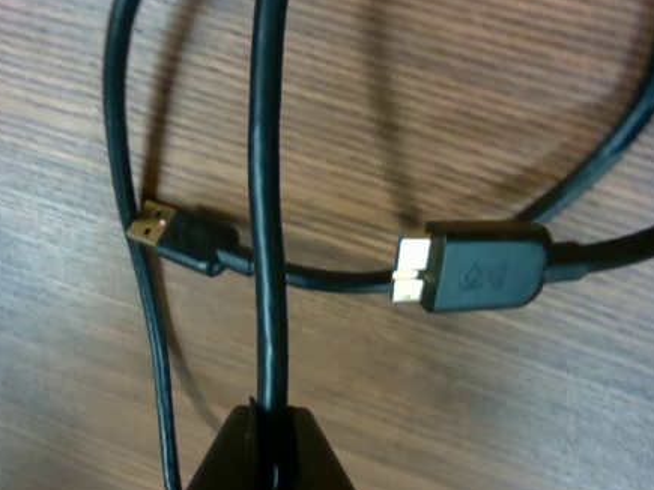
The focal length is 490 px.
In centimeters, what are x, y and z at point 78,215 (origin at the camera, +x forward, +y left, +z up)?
(14.6, 7.8, 0.9)

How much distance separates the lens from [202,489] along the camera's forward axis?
0.060 metres

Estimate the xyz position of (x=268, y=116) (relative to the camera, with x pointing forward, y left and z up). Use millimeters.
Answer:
(78, 10, 21)

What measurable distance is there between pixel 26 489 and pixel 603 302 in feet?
0.843

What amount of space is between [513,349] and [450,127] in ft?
0.230

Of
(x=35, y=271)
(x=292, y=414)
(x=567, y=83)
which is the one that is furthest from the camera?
(x=35, y=271)

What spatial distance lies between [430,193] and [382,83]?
0.031 m

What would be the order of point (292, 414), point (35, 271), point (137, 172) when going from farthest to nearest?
point (35, 271), point (137, 172), point (292, 414)

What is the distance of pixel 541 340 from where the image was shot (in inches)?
5.80

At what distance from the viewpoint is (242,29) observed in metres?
0.117

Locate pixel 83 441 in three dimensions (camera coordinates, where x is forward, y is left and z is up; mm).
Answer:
(197, 104, -84)

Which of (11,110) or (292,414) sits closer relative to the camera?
(292,414)

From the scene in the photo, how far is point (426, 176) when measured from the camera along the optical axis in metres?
0.129

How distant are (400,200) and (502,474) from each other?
0.108 m

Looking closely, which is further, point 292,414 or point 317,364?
point 317,364

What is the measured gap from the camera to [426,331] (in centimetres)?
15.1

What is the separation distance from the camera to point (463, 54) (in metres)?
0.115

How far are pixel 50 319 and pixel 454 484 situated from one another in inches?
6.24

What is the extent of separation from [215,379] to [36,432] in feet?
0.321

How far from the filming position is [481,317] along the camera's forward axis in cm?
14.6

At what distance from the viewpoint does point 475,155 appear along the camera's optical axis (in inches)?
4.93

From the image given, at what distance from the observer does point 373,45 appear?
0.116 m
